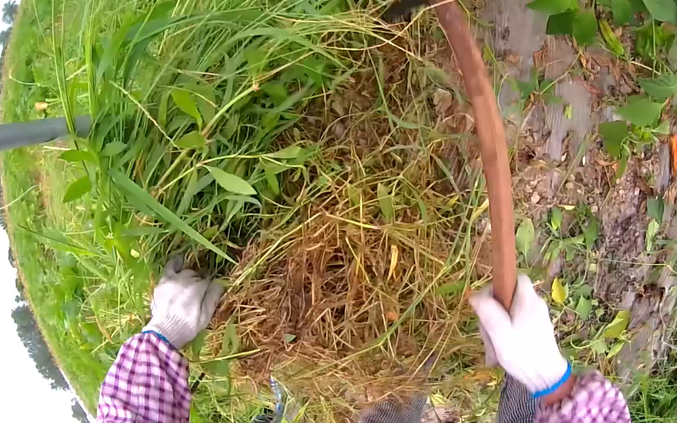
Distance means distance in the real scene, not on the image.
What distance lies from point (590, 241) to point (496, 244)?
522 millimetres

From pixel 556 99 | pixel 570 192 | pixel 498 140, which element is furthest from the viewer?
pixel 570 192

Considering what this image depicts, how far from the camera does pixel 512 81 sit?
49.5 centimetres

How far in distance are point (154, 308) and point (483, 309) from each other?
41.3cm

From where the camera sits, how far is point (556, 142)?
0.510 meters

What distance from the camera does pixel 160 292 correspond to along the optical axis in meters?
0.358

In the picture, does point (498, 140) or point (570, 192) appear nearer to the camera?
point (498, 140)

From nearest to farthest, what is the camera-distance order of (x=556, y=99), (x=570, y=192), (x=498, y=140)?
(x=498, y=140) → (x=556, y=99) → (x=570, y=192)

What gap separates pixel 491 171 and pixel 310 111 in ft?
1.751

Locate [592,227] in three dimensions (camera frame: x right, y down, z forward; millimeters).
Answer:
(597, 38, 504)

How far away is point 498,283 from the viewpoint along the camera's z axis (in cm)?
25.3

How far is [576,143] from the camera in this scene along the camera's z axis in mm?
489

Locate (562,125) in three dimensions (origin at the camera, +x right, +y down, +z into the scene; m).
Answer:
(0.489, -0.191, 0.492)

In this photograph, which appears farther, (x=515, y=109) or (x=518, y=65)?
(x=515, y=109)

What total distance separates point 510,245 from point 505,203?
0.041 m

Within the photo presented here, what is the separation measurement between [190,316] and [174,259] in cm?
10.4

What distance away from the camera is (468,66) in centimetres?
25.8

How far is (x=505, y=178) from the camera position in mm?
247

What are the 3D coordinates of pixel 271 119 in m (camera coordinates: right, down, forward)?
(-0.091, -0.123, 0.377)

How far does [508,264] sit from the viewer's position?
0.247 m

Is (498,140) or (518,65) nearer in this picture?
(498,140)

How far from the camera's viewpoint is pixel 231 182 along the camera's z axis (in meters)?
0.319

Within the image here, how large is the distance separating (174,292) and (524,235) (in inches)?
27.40
